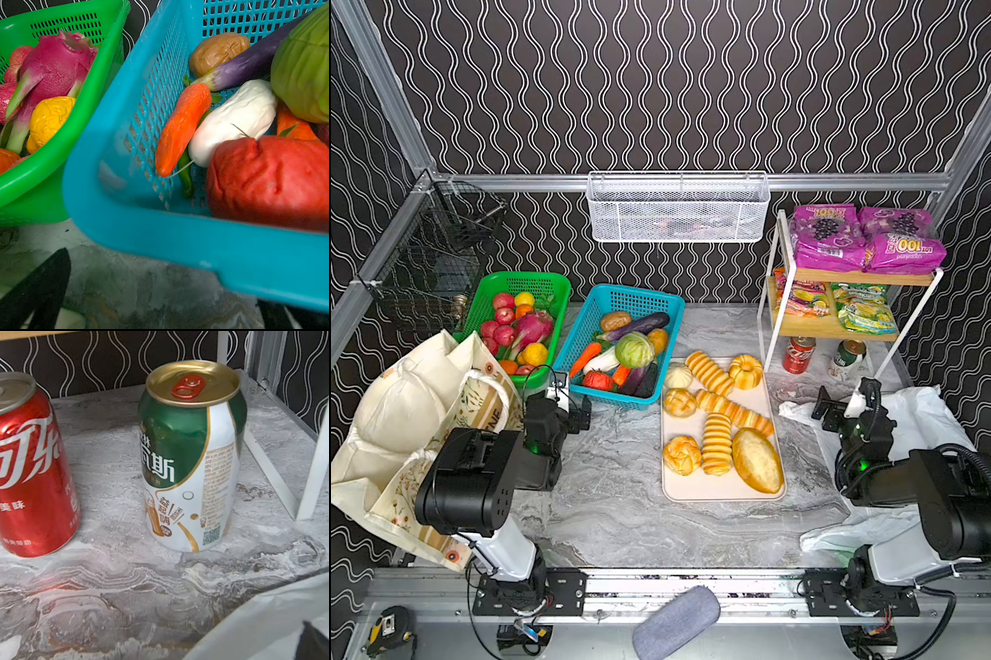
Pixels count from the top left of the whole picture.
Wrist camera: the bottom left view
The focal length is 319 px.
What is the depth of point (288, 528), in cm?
24.7
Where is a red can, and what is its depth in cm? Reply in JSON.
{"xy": [14, 464], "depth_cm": 18.6}
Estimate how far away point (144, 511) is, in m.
0.270
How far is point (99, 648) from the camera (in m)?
0.191
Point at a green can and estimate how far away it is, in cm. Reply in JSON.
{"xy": [191, 454], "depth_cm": 17.7}
